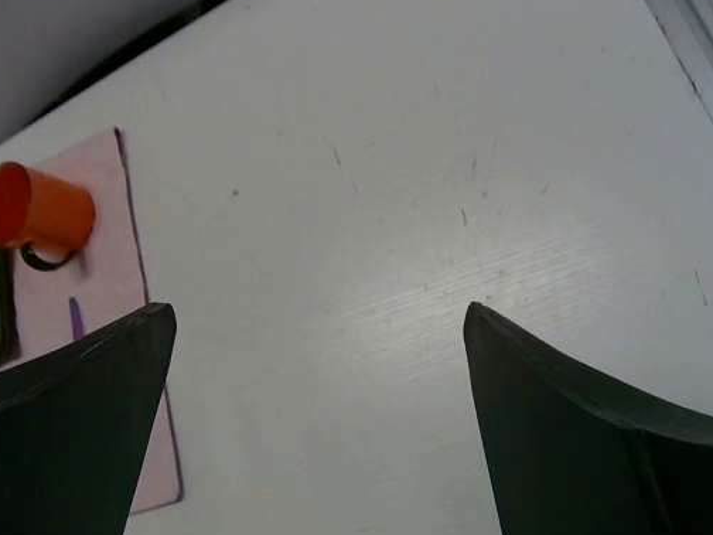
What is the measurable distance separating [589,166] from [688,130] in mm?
70

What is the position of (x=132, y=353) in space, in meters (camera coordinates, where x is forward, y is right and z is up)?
(0.119, -0.049, -0.019)

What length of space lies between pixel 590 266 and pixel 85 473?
0.389 meters

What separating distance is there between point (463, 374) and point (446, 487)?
87mm

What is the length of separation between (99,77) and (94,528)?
0.704m

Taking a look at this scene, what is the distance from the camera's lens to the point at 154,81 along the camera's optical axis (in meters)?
0.615

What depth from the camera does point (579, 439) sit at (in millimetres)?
86

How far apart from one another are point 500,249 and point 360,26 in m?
0.257

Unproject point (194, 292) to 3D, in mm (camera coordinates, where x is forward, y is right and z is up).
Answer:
(547, -161, -25)

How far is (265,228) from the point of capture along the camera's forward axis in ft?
1.732

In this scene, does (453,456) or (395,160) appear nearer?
(453,456)

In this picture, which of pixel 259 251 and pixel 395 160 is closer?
pixel 395 160

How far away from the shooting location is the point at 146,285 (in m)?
0.572

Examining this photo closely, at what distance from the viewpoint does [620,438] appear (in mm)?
74

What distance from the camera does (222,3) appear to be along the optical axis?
595mm

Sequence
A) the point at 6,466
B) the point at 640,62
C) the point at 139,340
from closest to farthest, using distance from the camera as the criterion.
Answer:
1. the point at 6,466
2. the point at 139,340
3. the point at 640,62

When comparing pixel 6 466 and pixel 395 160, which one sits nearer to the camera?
pixel 6 466

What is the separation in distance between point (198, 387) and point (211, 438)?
0.049 m

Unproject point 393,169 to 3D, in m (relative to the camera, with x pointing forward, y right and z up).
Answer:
(0.487, 0.033, 0.086)

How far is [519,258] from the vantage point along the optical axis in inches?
17.11

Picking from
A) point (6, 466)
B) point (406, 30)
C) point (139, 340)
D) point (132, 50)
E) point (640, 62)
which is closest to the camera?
point (6, 466)

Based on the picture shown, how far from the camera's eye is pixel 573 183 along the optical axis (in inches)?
16.88

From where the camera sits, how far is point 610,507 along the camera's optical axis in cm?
7.6
